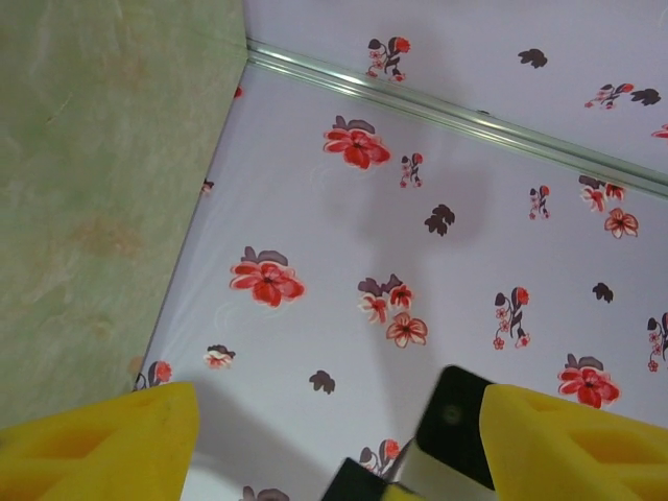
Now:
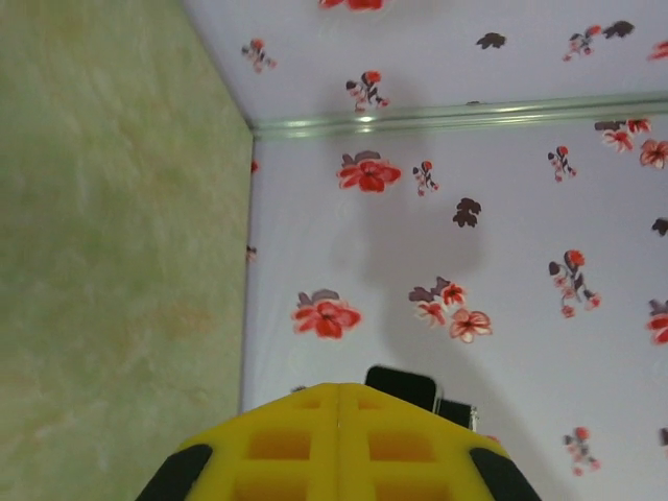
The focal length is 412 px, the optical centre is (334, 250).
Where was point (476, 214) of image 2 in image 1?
[448, 224]
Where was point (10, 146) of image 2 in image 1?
out of view
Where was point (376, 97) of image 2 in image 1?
[394, 68]
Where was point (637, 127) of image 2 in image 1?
[612, 193]
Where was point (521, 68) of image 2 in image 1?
[544, 97]
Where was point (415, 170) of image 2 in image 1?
[405, 159]
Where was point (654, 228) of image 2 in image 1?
[594, 290]
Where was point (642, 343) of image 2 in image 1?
[551, 389]
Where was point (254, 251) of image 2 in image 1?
[210, 185]
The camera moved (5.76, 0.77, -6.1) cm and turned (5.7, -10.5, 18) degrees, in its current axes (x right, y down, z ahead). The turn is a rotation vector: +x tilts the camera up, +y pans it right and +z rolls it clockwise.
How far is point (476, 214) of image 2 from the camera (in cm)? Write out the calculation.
Match in image 1: (448, 224)
Lens distortion: small
Without the rotation = (448, 224) rotated by (-5.7, 10.5, -18) degrees = (524, 216)
Disparity in x = 524 - 476 = 48 px
Pixels from centre = 524 - 334 = 190 px
Depth = (focal length × move right - pixels from centre × move ahead) / disparity = (412 × 5.76 - 190 × (-6.1)) / 48 = (2373.12 - (-1159)) / 48 = 3532.12 / 48 = 73.6 cm
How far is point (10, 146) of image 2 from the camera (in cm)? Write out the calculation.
Match in image 1: out of view, so can't triangulate
Depth by eye ≈ 25.3 cm
